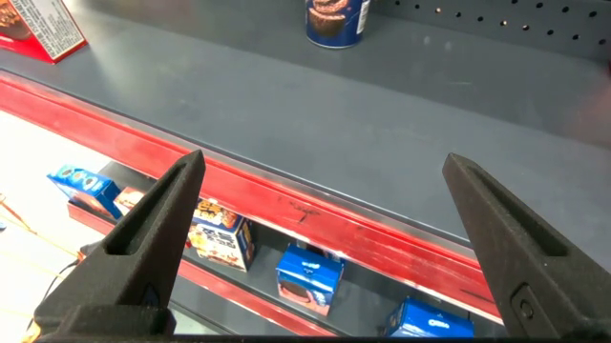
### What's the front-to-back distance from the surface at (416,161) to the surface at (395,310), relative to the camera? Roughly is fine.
Around 20 centimeters, I think.

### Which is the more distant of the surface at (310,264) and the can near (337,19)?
the surface at (310,264)

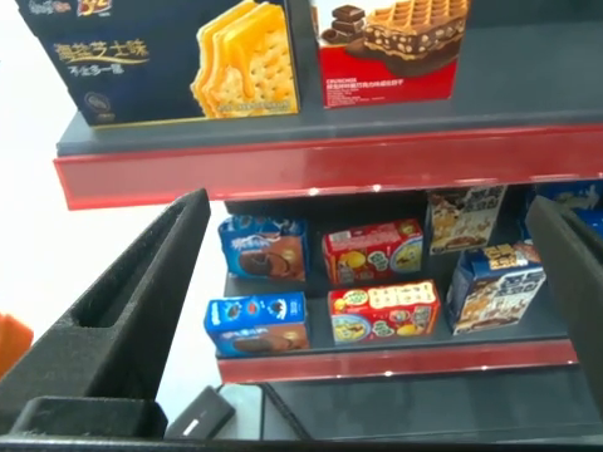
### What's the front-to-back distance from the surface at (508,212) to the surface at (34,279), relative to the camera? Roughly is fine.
Around 73 centimeters, I think.

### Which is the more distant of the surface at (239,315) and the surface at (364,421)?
the surface at (364,421)

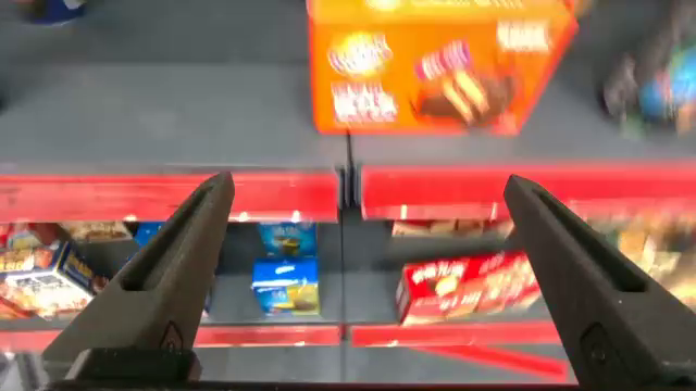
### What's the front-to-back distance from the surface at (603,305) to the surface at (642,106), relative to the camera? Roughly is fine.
Around 22 centimeters, I think.

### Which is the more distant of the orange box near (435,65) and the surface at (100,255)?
the surface at (100,255)

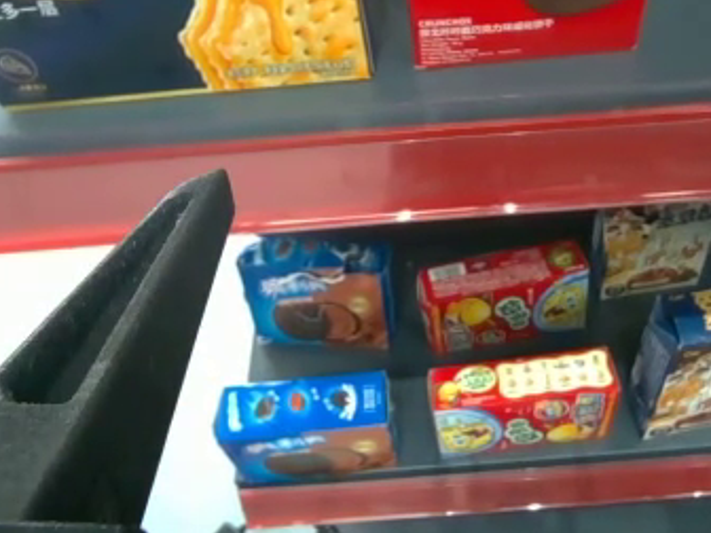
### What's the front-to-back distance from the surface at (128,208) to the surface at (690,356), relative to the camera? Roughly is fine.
Around 17 centimeters, I think.

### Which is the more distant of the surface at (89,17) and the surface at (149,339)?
the surface at (89,17)

